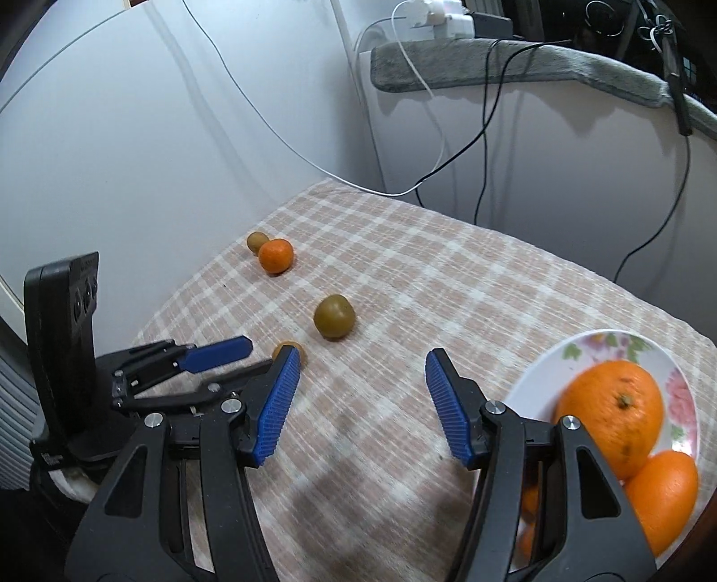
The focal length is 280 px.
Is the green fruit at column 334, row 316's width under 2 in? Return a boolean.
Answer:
True
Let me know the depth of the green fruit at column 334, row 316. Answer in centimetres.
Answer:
20.6
